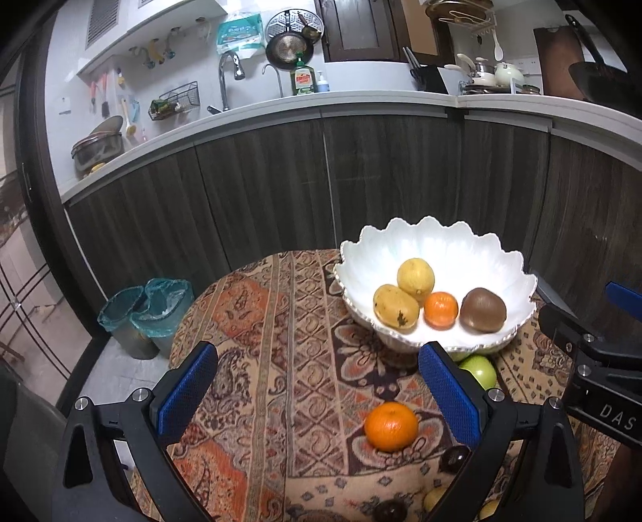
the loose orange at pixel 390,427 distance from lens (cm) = 16.8
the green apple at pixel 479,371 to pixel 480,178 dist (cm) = 61.8
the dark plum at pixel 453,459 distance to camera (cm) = 14.0
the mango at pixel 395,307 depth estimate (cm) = 27.8
